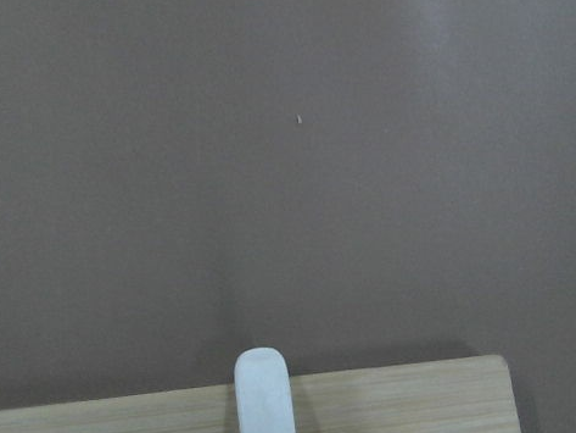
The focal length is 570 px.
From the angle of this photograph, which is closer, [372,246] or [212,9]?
[372,246]

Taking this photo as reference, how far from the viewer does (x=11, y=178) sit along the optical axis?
22.3cm

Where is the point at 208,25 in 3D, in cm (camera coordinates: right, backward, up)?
(-3.4, -24.9, 8.2)

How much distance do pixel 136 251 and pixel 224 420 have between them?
71mm

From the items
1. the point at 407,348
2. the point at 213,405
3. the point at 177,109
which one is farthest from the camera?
the point at 177,109

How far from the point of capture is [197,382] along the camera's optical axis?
0.657ft

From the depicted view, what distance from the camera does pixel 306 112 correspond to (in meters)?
0.24

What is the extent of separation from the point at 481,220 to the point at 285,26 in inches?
4.64

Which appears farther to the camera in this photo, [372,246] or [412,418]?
[372,246]

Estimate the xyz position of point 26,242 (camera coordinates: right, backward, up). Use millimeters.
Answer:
(-96, -215, -10)

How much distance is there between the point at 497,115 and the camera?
0.24 meters

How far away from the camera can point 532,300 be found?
21.5 cm

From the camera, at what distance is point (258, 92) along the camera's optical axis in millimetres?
239

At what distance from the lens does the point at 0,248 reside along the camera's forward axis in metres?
0.21

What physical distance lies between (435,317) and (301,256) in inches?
2.21

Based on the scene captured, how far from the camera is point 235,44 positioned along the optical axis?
0.25 metres

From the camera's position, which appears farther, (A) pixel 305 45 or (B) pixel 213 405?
(A) pixel 305 45

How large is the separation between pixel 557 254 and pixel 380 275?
0.240 feet

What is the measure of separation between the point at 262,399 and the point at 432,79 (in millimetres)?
153

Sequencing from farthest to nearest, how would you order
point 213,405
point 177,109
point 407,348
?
point 177,109 → point 407,348 → point 213,405

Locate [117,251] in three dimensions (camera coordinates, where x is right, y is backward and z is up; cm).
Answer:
(-6.3, -21.5, -1.3)

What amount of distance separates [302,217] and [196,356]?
0.07 meters

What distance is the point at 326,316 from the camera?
210mm
